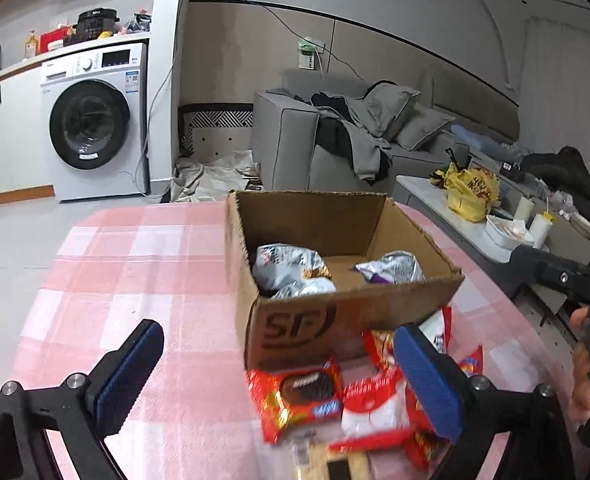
further back: the pink checked table near <142, 285> or the pale cracker pack near <330, 477>: pink checked table
the grey sofa near <333, 170> to the pale cracker pack near <330, 477> dist (feet): 6.5
the point at <239, 425> / the brown cardboard box near <398, 301> distance (feet): 0.7
excess range of the grey sofa near <333, 170> relative to the brown cardboard box near <398, 301> (feet): 5.7
camera distance the point at <242, 102> minus the washing machine near <98, 126> (feet): 3.3
the point at <248, 4> camera range (feet): 6.5
the point at <433, 202> range from camera (feet): 4.2
more distant: the point at <239, 425> or the point at <368, 110>: point at <368, 110>
